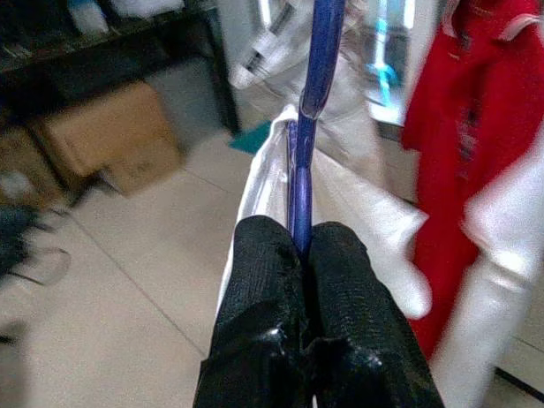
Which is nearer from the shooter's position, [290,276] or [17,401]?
[290,276]

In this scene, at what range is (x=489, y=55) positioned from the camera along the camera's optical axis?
1.384ft

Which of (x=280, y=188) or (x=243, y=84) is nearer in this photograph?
(x=280, y=188)

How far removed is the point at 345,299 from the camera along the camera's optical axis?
0.213ft

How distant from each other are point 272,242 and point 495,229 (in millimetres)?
428

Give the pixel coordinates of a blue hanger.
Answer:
(311, 109)

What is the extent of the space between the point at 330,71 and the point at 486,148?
445mm

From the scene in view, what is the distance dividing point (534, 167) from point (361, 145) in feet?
0.698

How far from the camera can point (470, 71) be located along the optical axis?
45.0cm

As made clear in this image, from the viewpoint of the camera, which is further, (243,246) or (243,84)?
(243,84)

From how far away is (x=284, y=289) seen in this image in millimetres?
65

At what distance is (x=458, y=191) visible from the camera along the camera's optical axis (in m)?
0.531

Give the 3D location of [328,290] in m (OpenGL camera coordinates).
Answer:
(0.011, -0.017, -0.068)

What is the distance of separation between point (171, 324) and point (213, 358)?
109.4 centimetres

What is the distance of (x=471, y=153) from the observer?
0.478 m

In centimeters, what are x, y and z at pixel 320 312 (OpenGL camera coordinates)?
(0.9, -2.0, -6.8)

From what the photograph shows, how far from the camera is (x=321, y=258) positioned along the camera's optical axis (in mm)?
79

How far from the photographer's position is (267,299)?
62 mm
